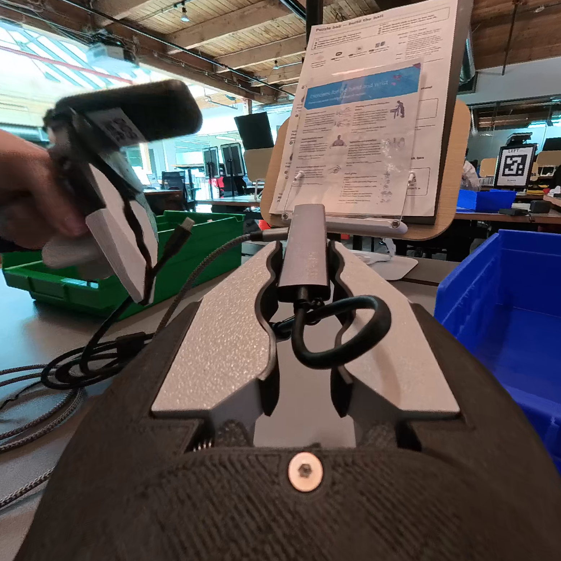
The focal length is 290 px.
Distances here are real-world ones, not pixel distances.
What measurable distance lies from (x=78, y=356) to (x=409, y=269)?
0.505 meters

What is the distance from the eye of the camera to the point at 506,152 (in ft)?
6.586

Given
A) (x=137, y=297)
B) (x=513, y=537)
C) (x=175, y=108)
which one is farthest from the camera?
(x=175, y=108)

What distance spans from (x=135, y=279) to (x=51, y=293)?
27.1 centimetres

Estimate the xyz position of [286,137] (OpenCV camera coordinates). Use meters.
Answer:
(0.016, -0.285, 0.559)

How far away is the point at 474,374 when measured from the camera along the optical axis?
0.067 m

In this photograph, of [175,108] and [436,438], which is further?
[175,108]

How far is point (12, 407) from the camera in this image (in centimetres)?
25.1

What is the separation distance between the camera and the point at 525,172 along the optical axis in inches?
75.68

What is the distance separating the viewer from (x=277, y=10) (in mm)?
4193

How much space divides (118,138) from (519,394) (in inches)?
14.03

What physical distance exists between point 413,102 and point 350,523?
0.560m

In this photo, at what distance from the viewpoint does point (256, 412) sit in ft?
0.252

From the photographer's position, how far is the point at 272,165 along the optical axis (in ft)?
1.857

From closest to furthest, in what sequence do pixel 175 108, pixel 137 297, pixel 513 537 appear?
pixel 513 537 → pixel 137 297 → pixel 175 108

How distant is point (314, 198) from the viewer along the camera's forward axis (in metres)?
0.497

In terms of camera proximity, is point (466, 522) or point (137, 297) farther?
point (137, 297)

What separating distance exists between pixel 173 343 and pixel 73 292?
36.1 cm

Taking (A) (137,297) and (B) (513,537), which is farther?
(A) (137,297)

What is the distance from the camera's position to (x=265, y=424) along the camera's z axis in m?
0.216

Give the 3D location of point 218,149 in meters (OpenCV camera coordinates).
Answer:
(-0.646, -1.441, 3.146)

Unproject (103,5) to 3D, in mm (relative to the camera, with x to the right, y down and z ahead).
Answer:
(-2615, -4153, 4428)

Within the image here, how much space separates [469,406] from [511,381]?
9.54 inches
